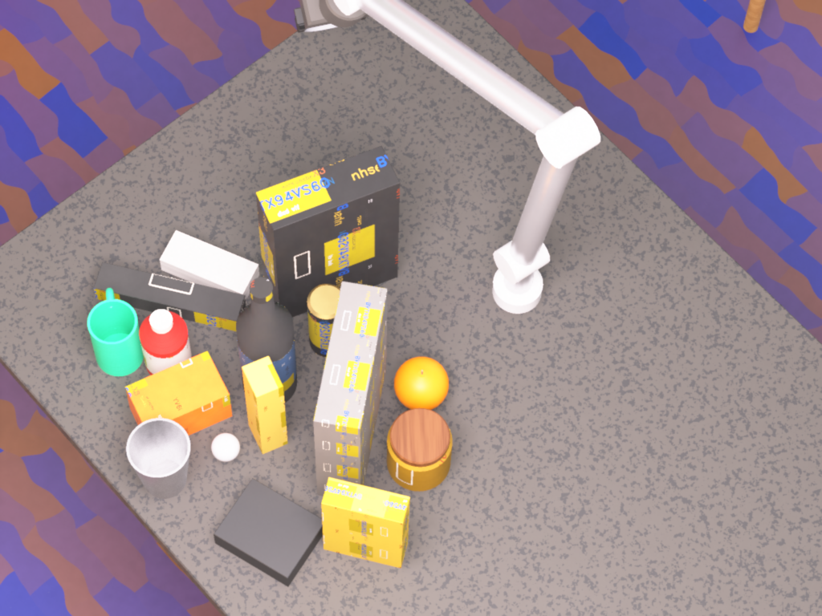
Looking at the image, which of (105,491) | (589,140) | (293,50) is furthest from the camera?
(105,491)

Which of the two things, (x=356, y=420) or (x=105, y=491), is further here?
(x=105, y=491)

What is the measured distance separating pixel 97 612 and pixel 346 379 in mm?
1120

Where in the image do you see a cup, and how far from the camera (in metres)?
(160, 456), 3.220 metres

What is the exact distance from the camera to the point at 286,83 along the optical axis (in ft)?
11.456

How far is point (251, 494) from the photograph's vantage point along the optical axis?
10.411 feet

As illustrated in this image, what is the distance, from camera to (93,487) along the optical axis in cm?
403.8

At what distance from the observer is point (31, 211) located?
13.990 ft

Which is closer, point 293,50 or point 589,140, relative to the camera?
point 589,140

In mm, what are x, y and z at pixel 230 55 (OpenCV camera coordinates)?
(-336, -471, 4412)

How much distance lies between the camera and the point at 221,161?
343.4 cm

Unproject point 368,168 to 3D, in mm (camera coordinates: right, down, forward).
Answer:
(-57, -183, 3111)

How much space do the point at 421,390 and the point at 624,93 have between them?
1.339 meters

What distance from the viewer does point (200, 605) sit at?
3951mm

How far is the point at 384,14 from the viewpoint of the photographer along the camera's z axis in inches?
120.36

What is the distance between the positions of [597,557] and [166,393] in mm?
622

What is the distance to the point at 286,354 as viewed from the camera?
314.1 cm

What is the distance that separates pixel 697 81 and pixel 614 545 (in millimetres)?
1448
